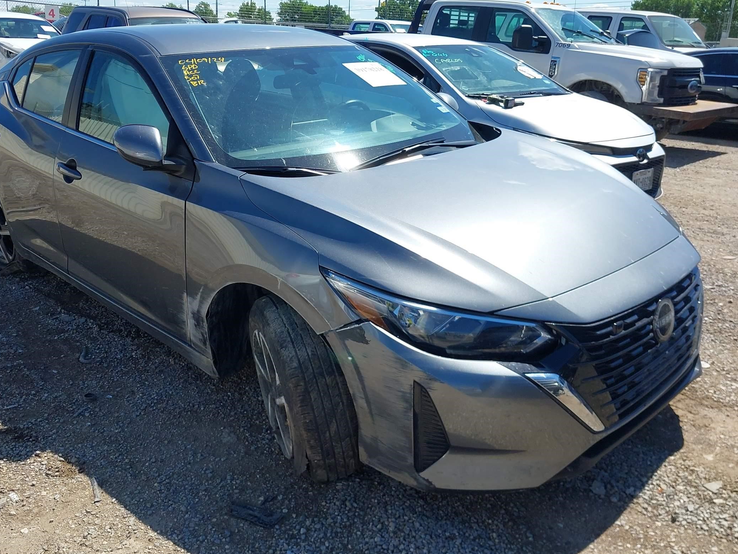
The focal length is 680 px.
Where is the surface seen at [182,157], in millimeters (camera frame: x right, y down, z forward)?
(-822, -529, 2940)

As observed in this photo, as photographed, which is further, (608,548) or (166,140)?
(166,140)

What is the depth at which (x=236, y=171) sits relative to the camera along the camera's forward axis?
2.82 metres

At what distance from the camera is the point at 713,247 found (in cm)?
571

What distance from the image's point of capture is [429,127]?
11.7 feet

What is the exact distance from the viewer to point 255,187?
2.72 m

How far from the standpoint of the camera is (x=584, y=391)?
2.27 metres

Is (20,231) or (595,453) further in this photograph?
(20,231)

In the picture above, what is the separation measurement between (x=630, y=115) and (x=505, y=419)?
5536mm

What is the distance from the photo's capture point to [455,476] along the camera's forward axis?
2.31 m

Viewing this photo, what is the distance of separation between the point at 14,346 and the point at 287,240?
2317mm

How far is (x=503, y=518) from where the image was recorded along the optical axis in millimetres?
2622

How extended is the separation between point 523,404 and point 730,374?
2.00 meters

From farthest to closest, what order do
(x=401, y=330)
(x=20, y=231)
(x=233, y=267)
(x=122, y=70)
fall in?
(x=20, y=231)
(x=122, y=70)
(x=233, y=267)
(x=401, y=330)

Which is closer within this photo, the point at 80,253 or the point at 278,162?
the point at 278,162

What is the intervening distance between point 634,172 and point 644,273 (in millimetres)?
3850

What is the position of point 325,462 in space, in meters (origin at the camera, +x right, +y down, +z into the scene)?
(-0.16, 0.69, 2.56)

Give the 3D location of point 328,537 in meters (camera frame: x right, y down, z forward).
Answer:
(-0.15, 0.96, 2.52)

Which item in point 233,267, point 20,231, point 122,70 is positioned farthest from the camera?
point 20,231

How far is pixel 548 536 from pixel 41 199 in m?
3.28

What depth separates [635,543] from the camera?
8.17 ft

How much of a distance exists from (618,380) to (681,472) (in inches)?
30.8

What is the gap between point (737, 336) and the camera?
4048 millimetres
